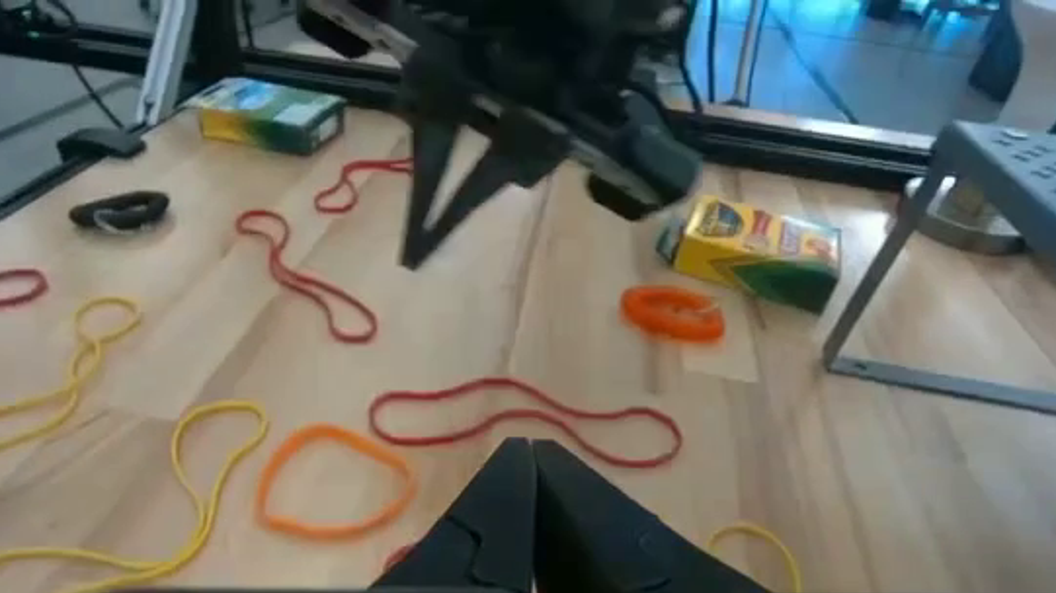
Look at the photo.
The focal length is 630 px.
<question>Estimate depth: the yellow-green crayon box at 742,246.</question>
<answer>39.8 cm</answer>
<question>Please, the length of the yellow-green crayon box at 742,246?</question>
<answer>10.9 cm</answer>
